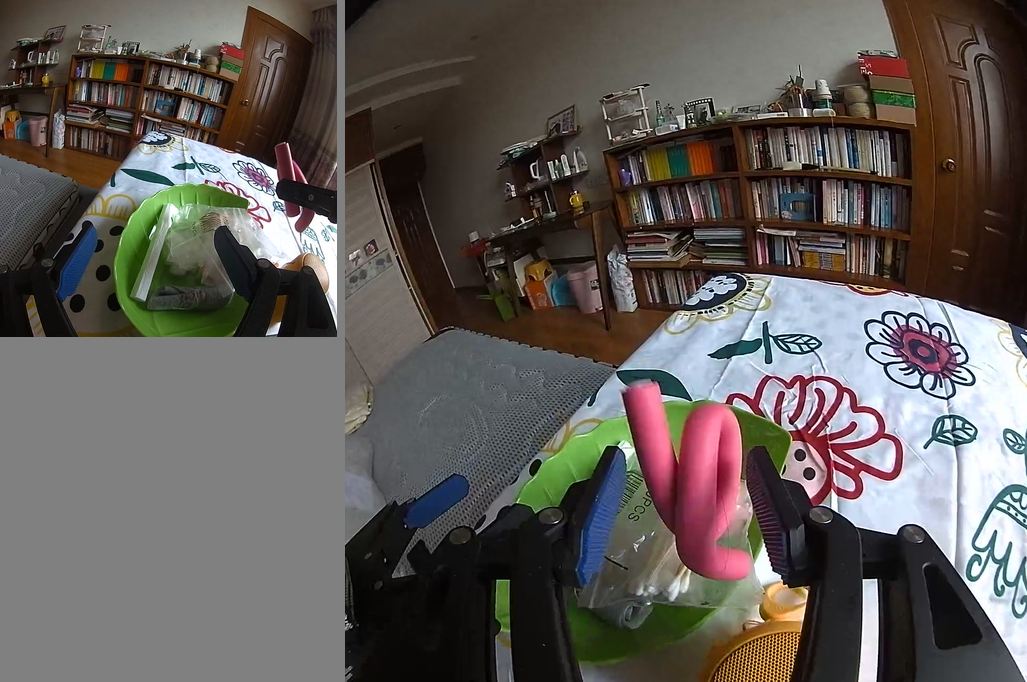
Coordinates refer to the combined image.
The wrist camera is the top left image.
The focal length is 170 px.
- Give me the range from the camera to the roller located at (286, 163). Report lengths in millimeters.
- The range from the camera to the roller located at (286, 163) is 131 mm.
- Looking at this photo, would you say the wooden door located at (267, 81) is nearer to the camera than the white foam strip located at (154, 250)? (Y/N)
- N
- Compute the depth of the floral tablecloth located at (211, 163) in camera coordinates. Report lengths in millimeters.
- The floral tablecloth located at (211, 163) has a depth from the camera of 452 mm.
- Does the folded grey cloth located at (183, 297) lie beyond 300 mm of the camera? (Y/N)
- N
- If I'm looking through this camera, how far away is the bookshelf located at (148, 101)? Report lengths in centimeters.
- Looking through the camera, the bookshelf located at (148, 101) is about 154.1 cm away.
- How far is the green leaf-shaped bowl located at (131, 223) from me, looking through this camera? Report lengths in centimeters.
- The green leaf-shaped bowl located at (131, 223) has a depth from the camera of 17.4 cm.
